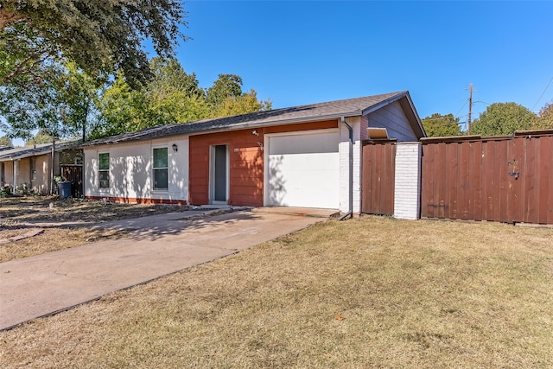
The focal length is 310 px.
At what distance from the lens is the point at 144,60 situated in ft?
32.1

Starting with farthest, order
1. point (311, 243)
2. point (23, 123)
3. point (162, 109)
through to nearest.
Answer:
point (162, 109)
point (23, 123)
point (311, 243)

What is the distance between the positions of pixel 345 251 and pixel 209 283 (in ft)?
7.33

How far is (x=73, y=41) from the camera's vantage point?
22.5 ft

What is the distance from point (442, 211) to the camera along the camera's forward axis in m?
7.21

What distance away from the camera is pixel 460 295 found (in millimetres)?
3154

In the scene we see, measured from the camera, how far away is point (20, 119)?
59.7 ft

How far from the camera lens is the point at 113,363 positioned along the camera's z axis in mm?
2115

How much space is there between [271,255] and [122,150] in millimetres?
11780

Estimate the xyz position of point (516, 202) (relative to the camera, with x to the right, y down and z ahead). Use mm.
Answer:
(5021, 380, 6492)

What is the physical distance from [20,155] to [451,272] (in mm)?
25060

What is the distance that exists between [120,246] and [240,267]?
260 centimetres

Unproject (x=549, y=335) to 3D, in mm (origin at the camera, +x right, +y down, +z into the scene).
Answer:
(2078, 1153, 2363)

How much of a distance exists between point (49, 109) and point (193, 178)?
1341cm

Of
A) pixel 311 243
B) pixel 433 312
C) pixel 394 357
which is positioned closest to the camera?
pixel 394 357

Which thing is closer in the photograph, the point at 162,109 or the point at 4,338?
the point at 4,338

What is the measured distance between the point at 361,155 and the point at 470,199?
2627 mm

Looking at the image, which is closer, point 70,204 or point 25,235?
point 25,235

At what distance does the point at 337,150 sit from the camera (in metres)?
8.51

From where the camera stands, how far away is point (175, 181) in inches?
471

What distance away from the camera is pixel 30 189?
2150 cm

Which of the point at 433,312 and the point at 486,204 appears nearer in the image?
the point at 433,312

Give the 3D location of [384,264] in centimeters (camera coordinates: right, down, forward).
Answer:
(147, 109, 419)
